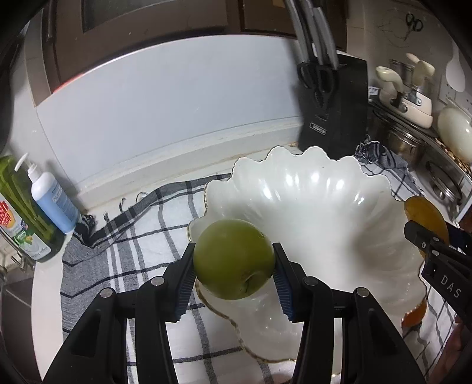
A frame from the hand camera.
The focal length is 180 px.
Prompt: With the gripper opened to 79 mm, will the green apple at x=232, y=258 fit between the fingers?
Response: yes

